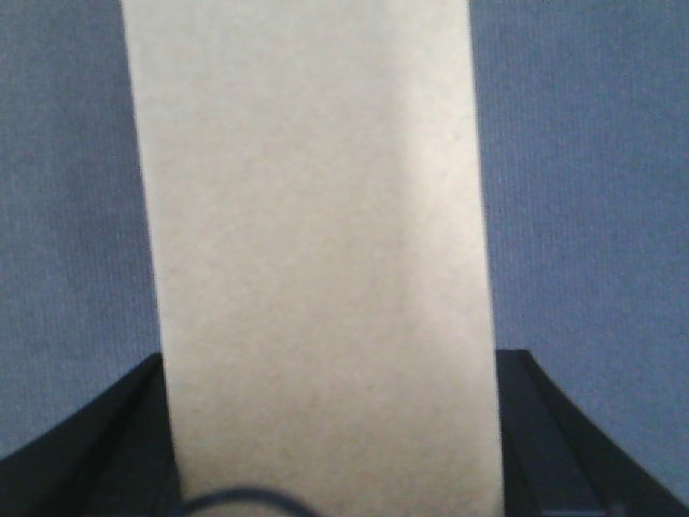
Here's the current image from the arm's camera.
how far is the package seen at column 312, row 215 from the point at column 321, row 299 in real life
=> 1.2 centimetres
distance camera the package seen at column 312, row 215
=> Around 7.8 centimetres.
Depth difference? the point at column 71, row 379 vs. the point at column 294, row 305.
=> By about 16.0 centimetres.
Who is nearer to the camera, the point at column 321, row 299 or the point at column 620, row 378?
=> The point at column 321, row 299 sits closer.
Please tell me the depth of the point at column 340, row 36 as seen from the camera.
=> Close to 7.7 centimetres.
